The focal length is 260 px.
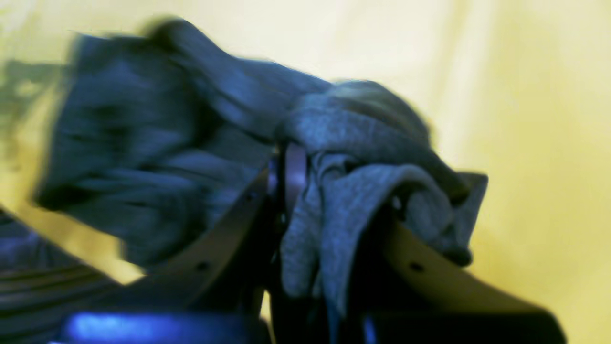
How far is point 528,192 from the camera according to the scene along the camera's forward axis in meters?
0.19

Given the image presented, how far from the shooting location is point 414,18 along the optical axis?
22.8 centimetres

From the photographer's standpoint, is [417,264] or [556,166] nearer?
[417,264]

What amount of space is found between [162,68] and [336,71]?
145 mm

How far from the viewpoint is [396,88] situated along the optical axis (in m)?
0.22

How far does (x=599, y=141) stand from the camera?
194 mm

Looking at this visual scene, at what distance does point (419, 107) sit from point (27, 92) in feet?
1.35

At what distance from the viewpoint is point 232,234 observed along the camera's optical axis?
0.07 metres

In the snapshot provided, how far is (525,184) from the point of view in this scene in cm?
19.6

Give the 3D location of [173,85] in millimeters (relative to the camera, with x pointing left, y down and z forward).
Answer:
(108, -70, 211)

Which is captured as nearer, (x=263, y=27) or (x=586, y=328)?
(x=586, y=328)

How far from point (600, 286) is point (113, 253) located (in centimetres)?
39.0

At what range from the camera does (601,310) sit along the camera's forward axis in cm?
17.5

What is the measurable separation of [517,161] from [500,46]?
3.83 inches

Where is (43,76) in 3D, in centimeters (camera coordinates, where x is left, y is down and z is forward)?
(29.3, -10.6, 28.6)

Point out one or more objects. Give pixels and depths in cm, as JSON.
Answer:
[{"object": "T-shirt", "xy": [167, 144], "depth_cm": 21.0}]

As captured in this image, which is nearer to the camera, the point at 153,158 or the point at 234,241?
the point at 234,241

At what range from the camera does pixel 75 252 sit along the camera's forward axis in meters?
0.25
